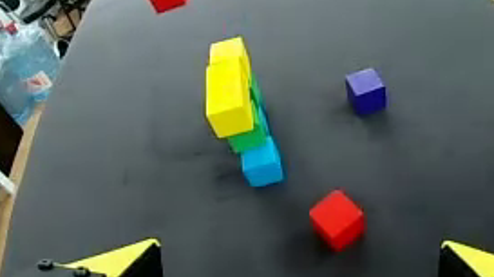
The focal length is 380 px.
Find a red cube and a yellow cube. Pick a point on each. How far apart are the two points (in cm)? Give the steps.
Red cube: at (339, 221), depth ≈ 27.2 cm
Yellow cube: at (227, 89), depth ≈ 30.3 cm
Offset in the image plane ≈ 13.2 cm
Depth offset = 30.3 - 27.2 = 3.1 cm
Total distance = sqrt(offset in the image plane^2 + depth offset^2) = sqrt(13.2^2 + 3.1^2) = 13.6 cm
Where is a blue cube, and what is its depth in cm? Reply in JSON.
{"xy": [263, 167], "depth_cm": 32.2}
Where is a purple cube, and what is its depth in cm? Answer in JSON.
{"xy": [366, 89], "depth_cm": 35.6}
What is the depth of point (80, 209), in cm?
35.7
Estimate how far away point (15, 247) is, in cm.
33.3
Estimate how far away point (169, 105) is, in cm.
44.2
